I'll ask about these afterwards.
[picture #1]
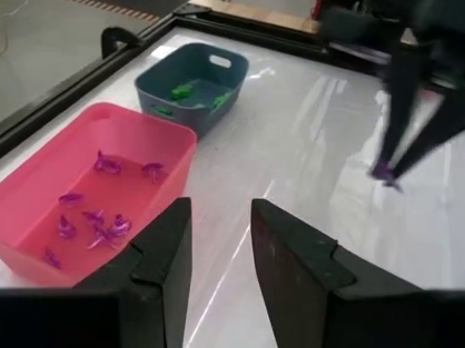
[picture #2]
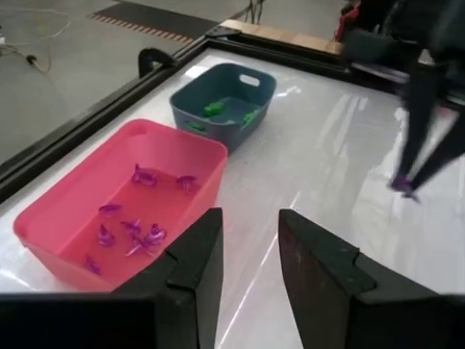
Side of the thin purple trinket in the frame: left.
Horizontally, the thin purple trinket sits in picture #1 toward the left.
